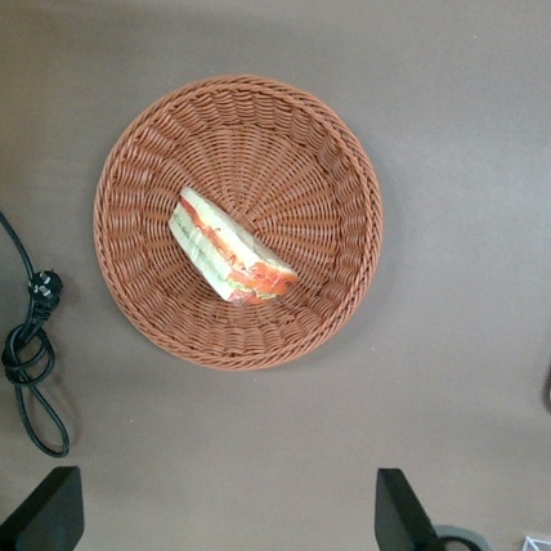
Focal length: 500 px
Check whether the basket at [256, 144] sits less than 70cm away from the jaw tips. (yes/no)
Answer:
Yes.
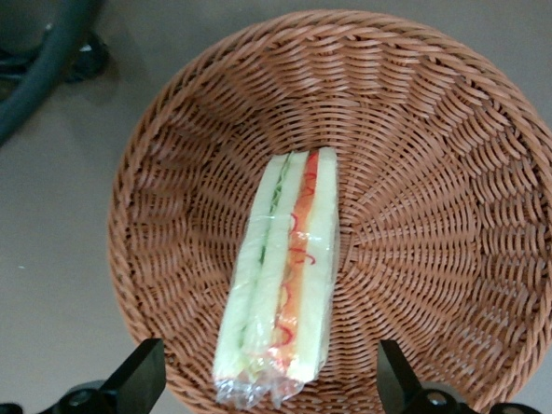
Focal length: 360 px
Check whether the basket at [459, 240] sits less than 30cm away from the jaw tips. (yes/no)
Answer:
Yes.
